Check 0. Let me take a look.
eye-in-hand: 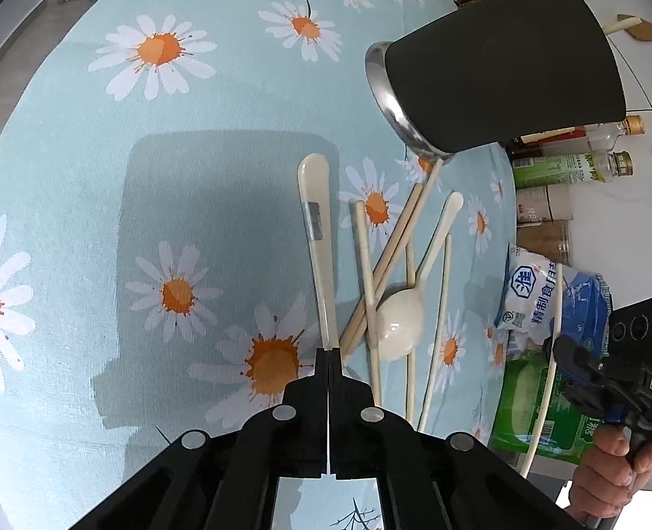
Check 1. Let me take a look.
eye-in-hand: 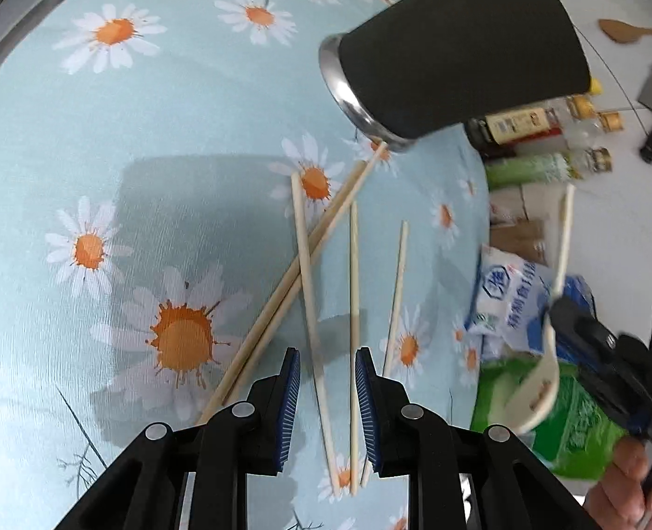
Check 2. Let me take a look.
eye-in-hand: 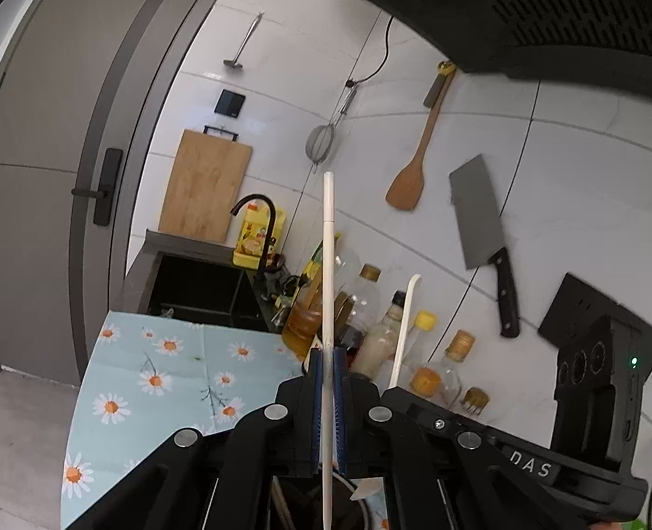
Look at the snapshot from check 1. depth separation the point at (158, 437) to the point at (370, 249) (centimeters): 12.3
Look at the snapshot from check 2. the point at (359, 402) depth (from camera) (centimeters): 8.5
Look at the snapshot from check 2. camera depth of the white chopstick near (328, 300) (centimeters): 13.2
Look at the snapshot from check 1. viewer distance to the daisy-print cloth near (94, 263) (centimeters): 8.2
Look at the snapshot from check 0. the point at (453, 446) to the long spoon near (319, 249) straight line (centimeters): 10.3
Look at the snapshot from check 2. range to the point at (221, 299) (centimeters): 101.8
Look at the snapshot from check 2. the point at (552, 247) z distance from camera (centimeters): 29.9
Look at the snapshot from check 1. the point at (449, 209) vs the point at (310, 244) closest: point at (310, 244)
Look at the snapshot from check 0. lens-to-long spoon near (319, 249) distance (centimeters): 13.9
